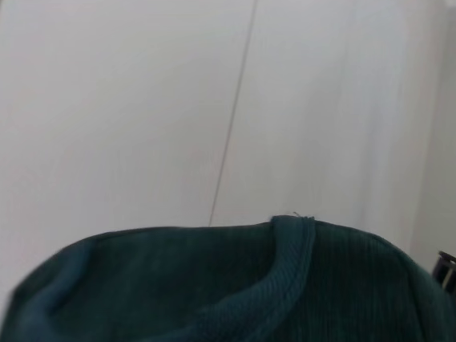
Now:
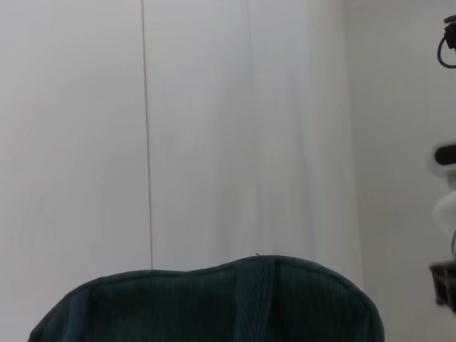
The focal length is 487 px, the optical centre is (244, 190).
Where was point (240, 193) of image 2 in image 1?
[302, 200]
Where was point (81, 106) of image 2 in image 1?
[184, 83]
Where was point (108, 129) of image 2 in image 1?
[202, 110]
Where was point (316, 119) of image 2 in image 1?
[392, 149]
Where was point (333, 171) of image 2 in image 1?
[396, 204]
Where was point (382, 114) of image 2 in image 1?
out of view
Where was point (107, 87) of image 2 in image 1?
[210, 73]
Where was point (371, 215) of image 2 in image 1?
[424, 257]
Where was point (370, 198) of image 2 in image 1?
[427, 241]
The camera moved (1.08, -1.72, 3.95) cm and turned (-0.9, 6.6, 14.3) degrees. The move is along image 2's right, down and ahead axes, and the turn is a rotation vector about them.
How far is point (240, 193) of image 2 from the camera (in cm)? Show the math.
In image 1: (302, 200)
Lens distortion: small
Corrected for the turn = (302, 200) rotated by (0.9, -6.6, -14.3) degrees = (246, 185)
Disparity in y = 185 - 193 = -8 px, too small to triangulate
Depth ≈ 92.2 cm
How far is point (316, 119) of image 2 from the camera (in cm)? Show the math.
In image 1: (392, 149)
Lens distortion: small
Corrected for the turn = (392, 149) rotated by (0.9, -6.6, -14.3) degrees = (318, 115)
Disparity in y = 115 - 119 = -4 px, too small to triangulate
Depth ≈ 135.0 cm
